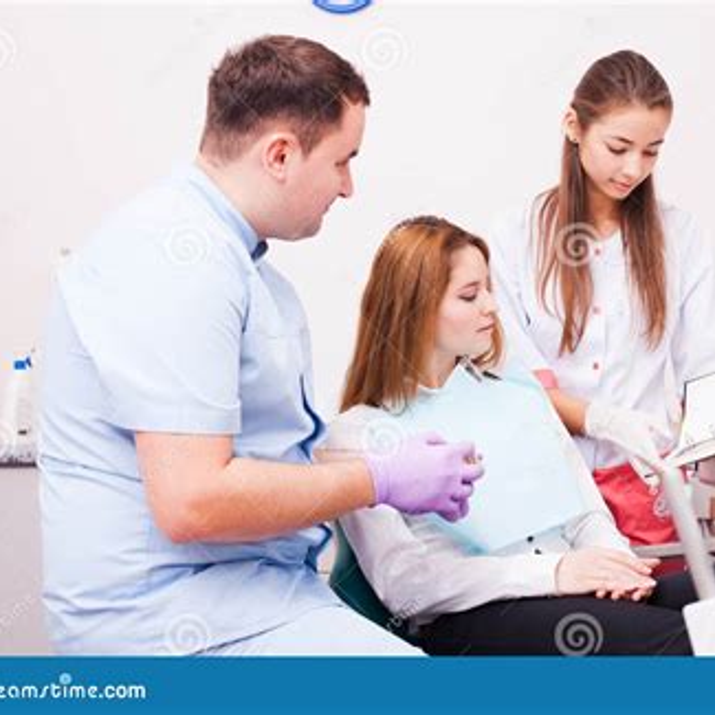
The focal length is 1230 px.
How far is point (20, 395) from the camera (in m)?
2.773
